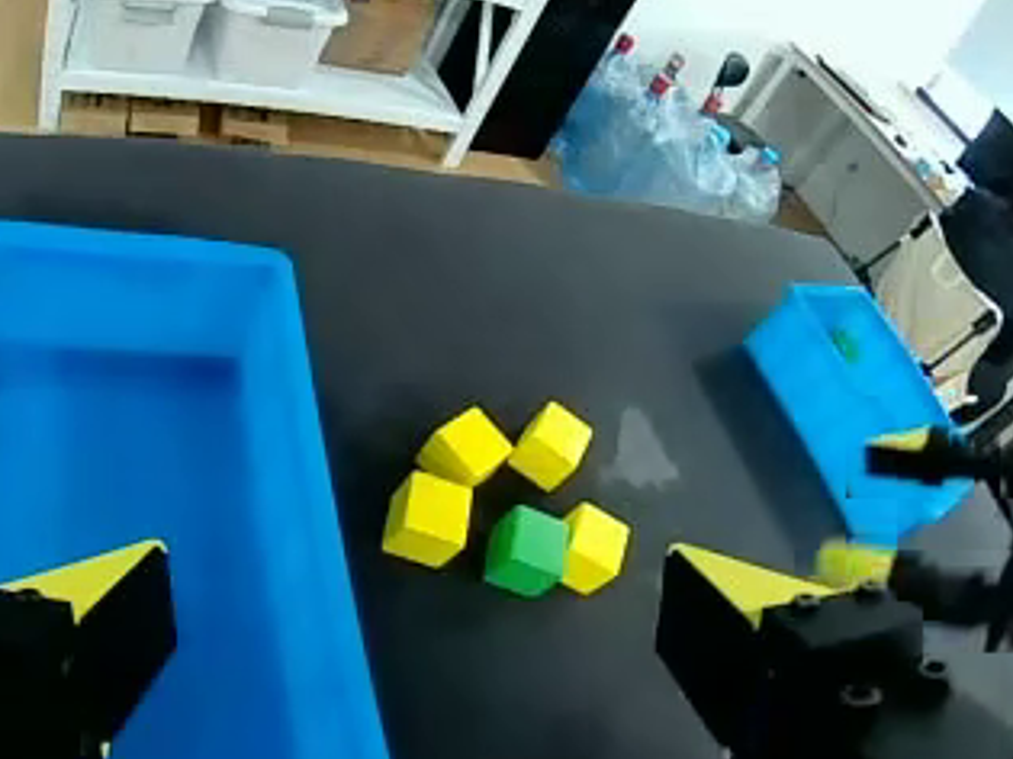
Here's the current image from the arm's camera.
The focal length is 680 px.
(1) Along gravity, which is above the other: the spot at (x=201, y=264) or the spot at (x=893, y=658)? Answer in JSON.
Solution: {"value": "spot at (x=893, y=658)"}
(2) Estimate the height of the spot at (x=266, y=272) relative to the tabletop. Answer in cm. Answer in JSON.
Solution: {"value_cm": 6.7}
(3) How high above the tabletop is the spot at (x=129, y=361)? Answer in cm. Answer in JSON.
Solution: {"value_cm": 0.0}
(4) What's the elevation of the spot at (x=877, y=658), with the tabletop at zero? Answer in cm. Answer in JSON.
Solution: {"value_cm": 23.0}
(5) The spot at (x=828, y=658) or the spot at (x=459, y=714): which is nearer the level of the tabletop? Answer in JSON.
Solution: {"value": "spot at (x=459, y=714)"}
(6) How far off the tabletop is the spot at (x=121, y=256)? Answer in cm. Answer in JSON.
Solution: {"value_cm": 6.7}
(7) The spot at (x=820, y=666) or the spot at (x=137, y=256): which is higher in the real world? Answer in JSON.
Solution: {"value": "spot at (x=820, y=666)"}
